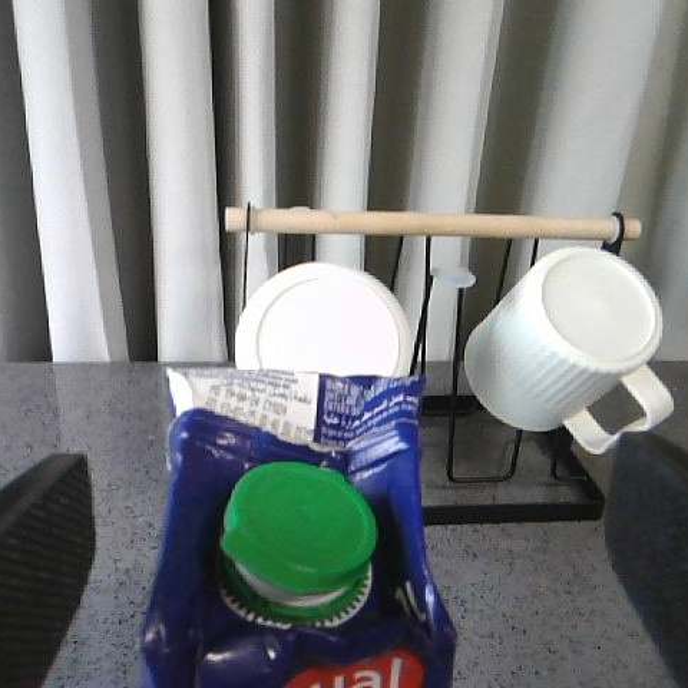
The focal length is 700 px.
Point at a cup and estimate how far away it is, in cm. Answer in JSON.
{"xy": [575, 330], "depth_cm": 35.9}
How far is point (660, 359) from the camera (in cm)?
66.5
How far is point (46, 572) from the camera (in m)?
0.082
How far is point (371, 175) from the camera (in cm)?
54.1
